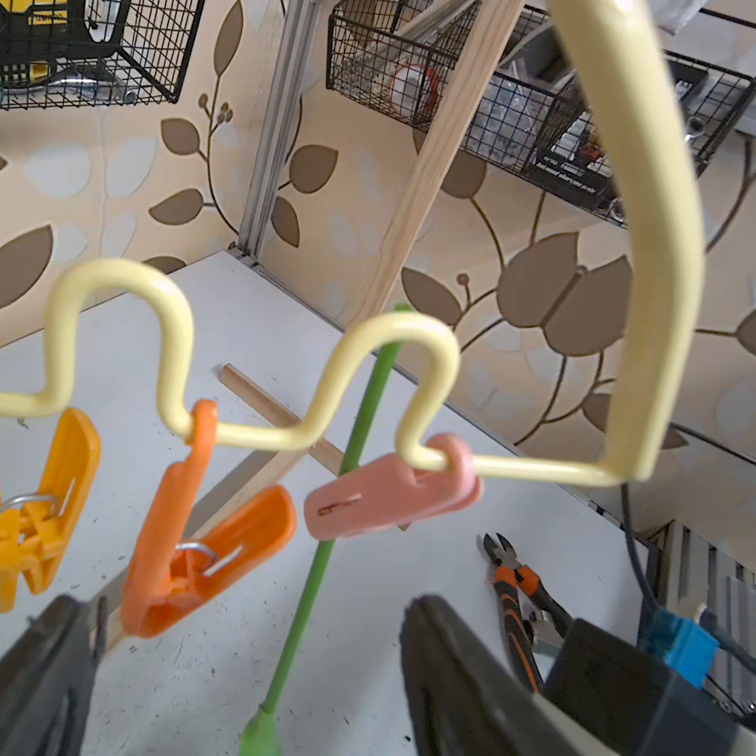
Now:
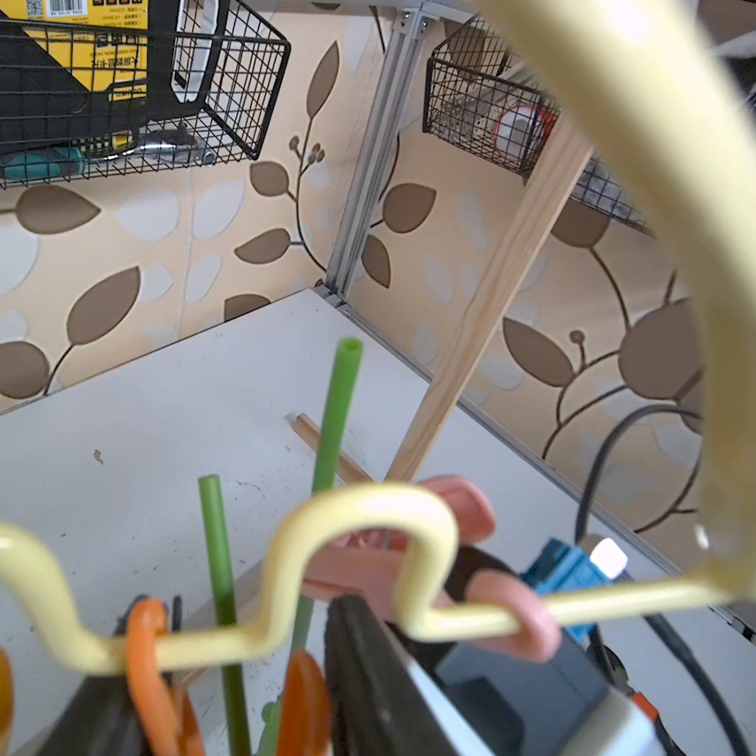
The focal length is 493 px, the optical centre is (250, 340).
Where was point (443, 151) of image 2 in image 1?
[343, 110]
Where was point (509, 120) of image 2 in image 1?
[403, 76]
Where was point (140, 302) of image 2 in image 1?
[54, 264]
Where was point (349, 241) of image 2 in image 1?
[259, 203]
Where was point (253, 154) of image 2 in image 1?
[172, 96]
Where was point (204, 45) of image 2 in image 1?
out of view
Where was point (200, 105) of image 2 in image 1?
[114, 47]
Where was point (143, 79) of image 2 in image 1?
[63, 4]
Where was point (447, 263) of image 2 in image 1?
[350, 220]
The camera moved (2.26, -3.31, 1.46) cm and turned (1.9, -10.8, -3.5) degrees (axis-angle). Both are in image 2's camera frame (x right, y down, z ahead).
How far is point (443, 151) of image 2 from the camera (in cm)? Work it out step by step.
Match in image 1: (343, 110)
Lens distortion: small, but non-square pixels can throw off triangulation
Estimated depth ~ 68.9 cm
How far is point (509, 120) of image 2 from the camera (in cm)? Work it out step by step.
Match in image 1: (403, 76)
Lens distortion: small, but non-square pixels can throw off triangulation
Estimated depth ~ 48.4 cm
